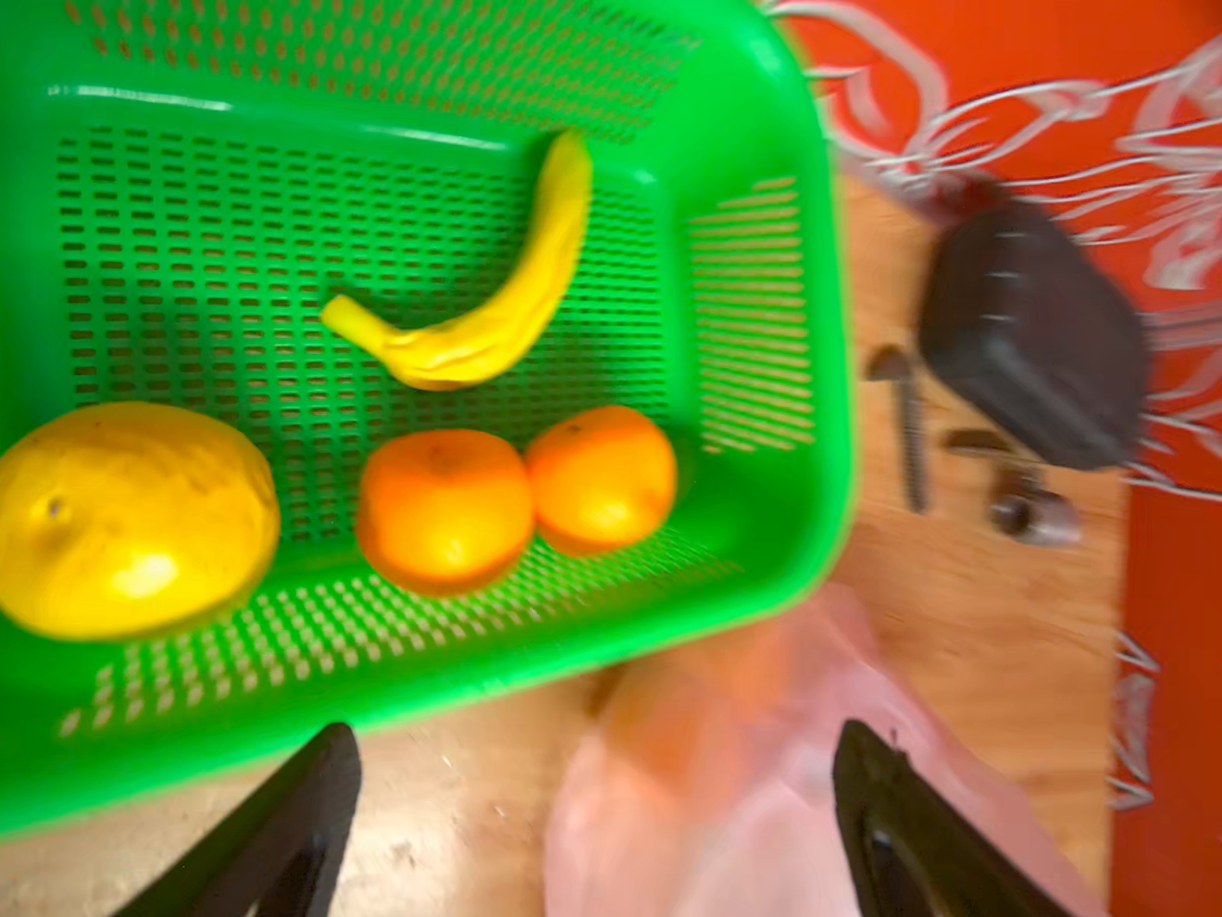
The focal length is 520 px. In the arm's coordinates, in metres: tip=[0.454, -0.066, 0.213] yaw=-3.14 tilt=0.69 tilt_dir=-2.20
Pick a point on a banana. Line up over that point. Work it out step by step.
Banana: pixel (488, 316)
Going straight down, the gripper lands at: (450, 617)
Offset right in the picture ~ 0.022 m
Offset up in the picture ~ 0.121 m
Picture right, in the arm's axes = (cos(yaw), sin(yaw)) = (cos(-3.14), sin(-3.14)) = (-1.000, -0.002)
Picture up, in the arm's axes = (-sin(yaw), cos(yaw)) = (0.002, -1.000)
Move = offset right * picture right + offset up * picture up = 0.022 * (-1.000, -0.002) + 0.121 * (0.002, -1.000) = (-0.022, -0.121) m
Goal = tip + move = (0.454, -0.066) + (-0.022, -0.121) = (0.432, -0.187) m
Distance to move = sqrt((-0.022)**2 + (-0.121)**2) = 0.123 m
Already lined up (within 0.02 m)? 0.123 >= 0.02, so no
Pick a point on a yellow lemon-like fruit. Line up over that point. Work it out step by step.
Yellow lemon-like fruit: pixel (127, 518)
Going straight down, the gripper lands at: (450, 617)
Offset right in the picture ~ -0.096 m
Offset up in the picture ~ 0.037 m
Picture right, in the arm's axes = (cos(yaw), sin(yaw)) = (cos(-3.14), sin(-3.14)) = (-1.000, -0.002)
Picture up, in the arm's axes = (-sin(yaw), cos(yaw)) = (0.002, -1.000)
Move = offset right * picture right + offset up * picture up = -0.096 * (-1.000, -0.002) + 0.037 * (0.002, -1.000) = (0.096, -0.037) m
Goal = tip + move = (0.454, -0.066) + (0.096, -0.037) = (0.550, -0.103) m
Distance to move = sqrt(0.096**2 + (-0.037)**2) = 0.103 m
Already lined up (within 0.02 m)? 0.103 >= 0.02, so no
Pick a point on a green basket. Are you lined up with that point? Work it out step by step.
Green basket: pixel (831, 324)
Going straight down, the gripper lands at: (450, 617)
Offset right in the picture ~ 0.180 m
Offset up in the picture ~ 0.122 m
Picture right, in the arm's axes = (cos(yaw), sin(yaw)) = (cos(-3.14), sin(-3.14)) = (-1.000, -0.002)
Picture up, in the arm's axes = (-sin(yaw), cos(yaw)) = (0.002, -1.000)
Move = offset right * picture right + offset up * picture up = 0.180 * (-1.000, -0.002) + 0.122 * (0.002, -1.000) = (-0.180, -0.122) m
Goal = tip + move = (0.454, -0.066) + (-0.180, -0.122) = (0.274, -0.188) m
Distance to move = sqrt((-0.180)**2 + (-0.122)**2) = 0.217 m
Lined up (within 0.02 m)? 0.217 >= 0.02, so no
